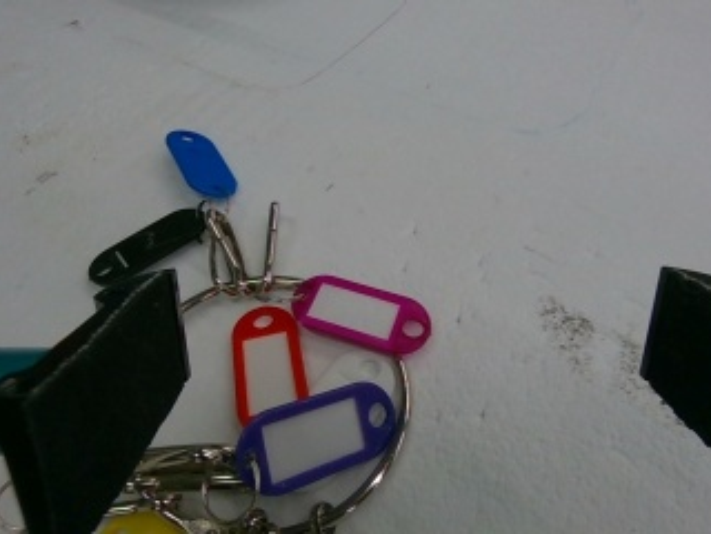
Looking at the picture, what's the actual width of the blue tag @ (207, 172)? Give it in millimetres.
18 millimetres
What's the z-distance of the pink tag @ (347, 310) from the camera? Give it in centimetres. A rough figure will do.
17 centimetres
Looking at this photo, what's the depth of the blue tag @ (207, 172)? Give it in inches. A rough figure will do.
8 inches
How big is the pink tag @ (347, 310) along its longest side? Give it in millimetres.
48 millimetres
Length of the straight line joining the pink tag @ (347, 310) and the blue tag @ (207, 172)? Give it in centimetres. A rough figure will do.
9 centimetres
